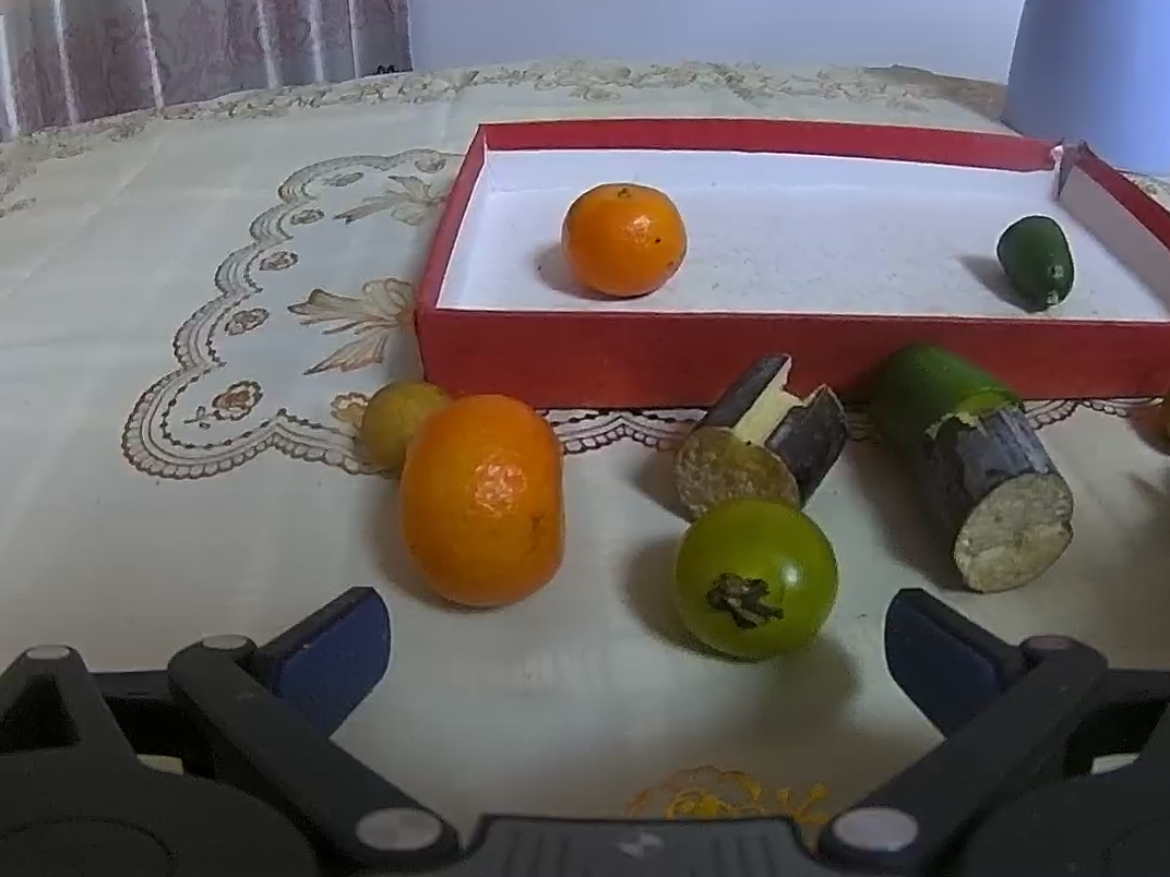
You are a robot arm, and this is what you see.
### In this photo, which edge of the green tomato at (755,572) faces toward the blue kettle at (1107,69): left or right? Answer in JSON.
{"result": "right"}

### When rendering a z-buffer whose values increase with distance from the camera, which has the larger value, the darker green fruit at (1034,251) or the blue kettle at (1107,69)? Answer in JSON.
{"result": "the blue kettle"}

### If an object at the centre and the red box at (834,247) were listed from right to left, would the red box at (834,247) be listed after or before the centre object? Answer in JSON.
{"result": "before"}

### A robot reported the blue kettle at (1107,69) as the less distant object compared with the darker green fruit at (1034,251). Was that report accurate? Answer in JSON.
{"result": "no"}

### Is the red box at (834,247) closer to the image's right edge than to its left edge? Answer in JSON.
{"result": "yes"}

### If you cropped inward from the left edge of this photo, which would be cut off first, the blue kettle at (1107,69) or the green tomato at (755,572)? Answer in JSON.
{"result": "the green tomato"}

